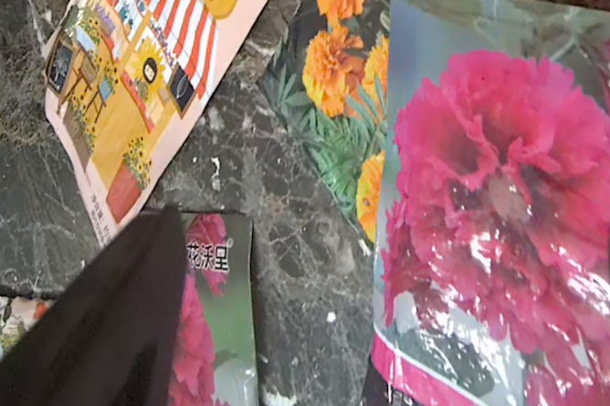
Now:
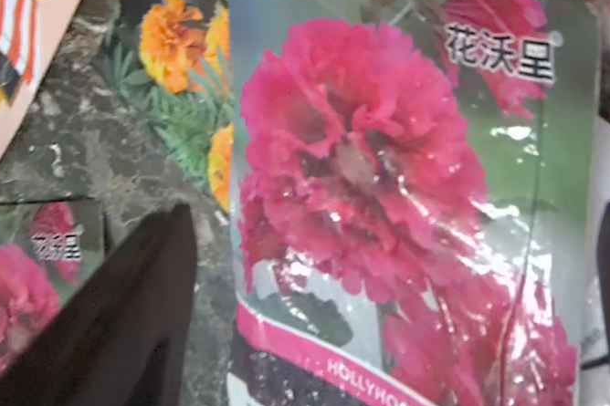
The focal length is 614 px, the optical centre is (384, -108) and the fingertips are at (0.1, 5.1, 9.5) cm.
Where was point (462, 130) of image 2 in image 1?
out of view
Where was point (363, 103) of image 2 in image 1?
[520, 136]
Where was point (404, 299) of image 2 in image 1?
[552, 351]
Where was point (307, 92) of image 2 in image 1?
[463, 122]
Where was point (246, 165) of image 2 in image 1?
[395, 193]
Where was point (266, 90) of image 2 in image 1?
[421, 117]
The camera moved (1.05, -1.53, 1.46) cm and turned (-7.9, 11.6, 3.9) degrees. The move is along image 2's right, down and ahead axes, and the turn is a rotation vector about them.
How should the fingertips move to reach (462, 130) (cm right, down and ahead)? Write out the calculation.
Match in image 1: out of view, so can't triangulate
Depth ≈ 15.0 cm
Right of the camera ≈ 1.9 cm
Down from the camera ≈ 5.4 cm
Offset = (right, down, depth) - fingertips = (1.9, 5.4, 15.0) - (0.1, 5.1, 9.5) = (1.8, 0.3, 5.5) cm
Is that point where the fingertips would close? no
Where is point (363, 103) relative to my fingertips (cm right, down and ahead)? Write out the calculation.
Match in image 1: (520, 136)
Lens distortion: small
Corrected for the turn = (520, 136) rotated by (7.9, -11.6, -3.9) degrees = (403, 33)
Disparity in y = 33 - 103 = -70 px
Pixels from centre = 33 - (-108) = 141 px
Depth = (focal length · move down - pixels from centre · move ahead) / disparity = (614 · (-1.53) - 141 · 1.46) / (-70) = (-939.42 - 205.86) / (-70) = -1145.28 / (-70) = 16.4 cm
Right of the camera ≈ -0.6 cm
Down from the camera ≈ 5.2 cm
Offset = (right, down, depth) - fingertips = (-0.6, 5.2, 16.4) - (0.1, 5.1, 9.5) = (-0.7, 0.1, 6.9) cm
Is that point where the fingertips would close? no
